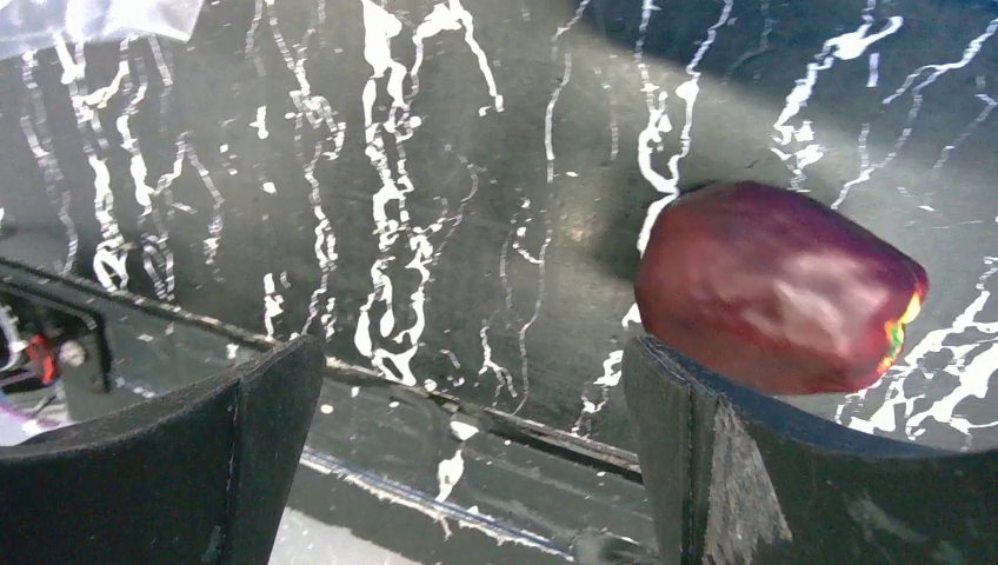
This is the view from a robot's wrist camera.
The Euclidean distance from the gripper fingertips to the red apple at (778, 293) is 9.6 cm.
